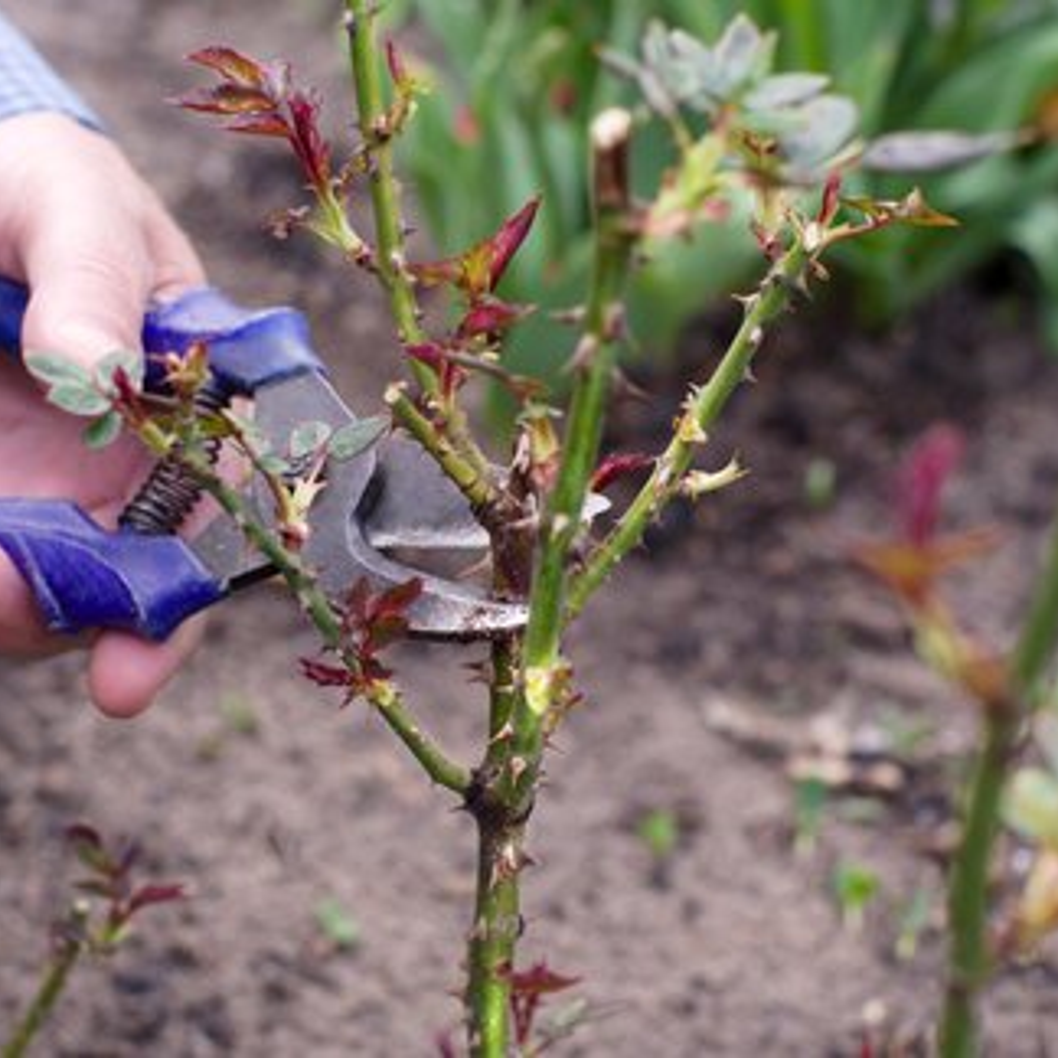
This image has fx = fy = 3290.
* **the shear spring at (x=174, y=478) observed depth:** 83.4 centimeters
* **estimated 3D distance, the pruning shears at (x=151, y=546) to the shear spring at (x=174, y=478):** 2.2 centimeters
